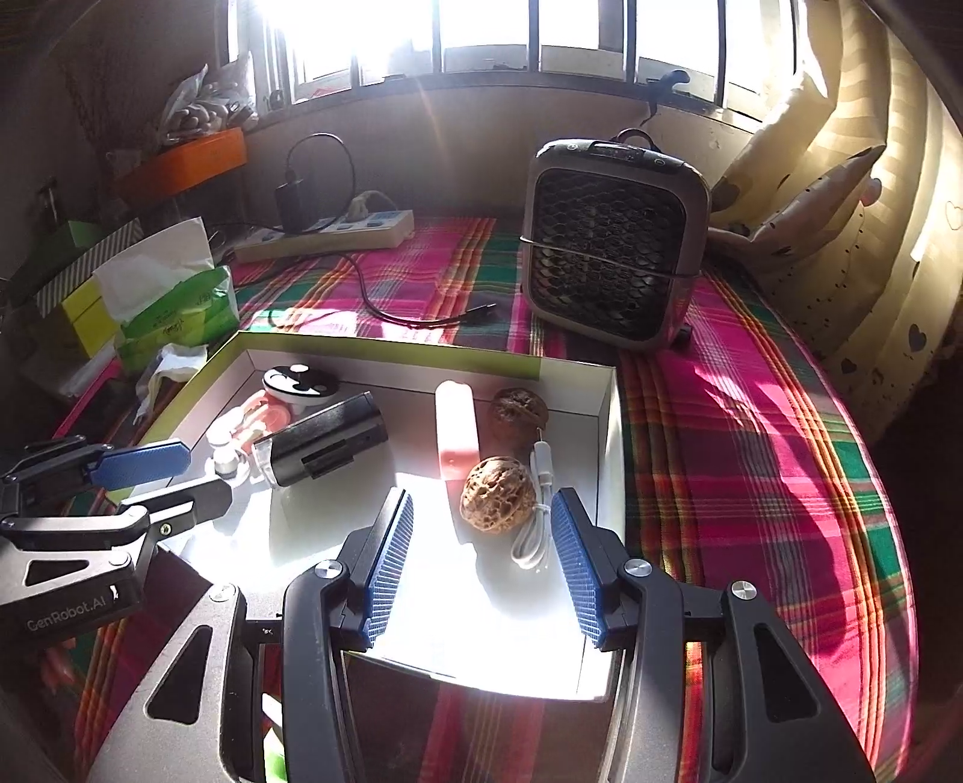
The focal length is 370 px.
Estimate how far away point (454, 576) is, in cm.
13.9
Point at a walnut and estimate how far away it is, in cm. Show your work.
Position in the image: (499, 493)
Edges: (498, 456), (498, 532)
Apparent span = 532 - 456 = 76 px
True span ≈ 3.0 cm
Depth = focal length * true span / apparent span = 370 * 3.0 / 76 = 14.6 cm
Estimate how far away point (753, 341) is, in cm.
25.9
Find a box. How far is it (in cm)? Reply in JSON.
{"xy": [476, 621], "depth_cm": 12.5}
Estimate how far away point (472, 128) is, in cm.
42.2
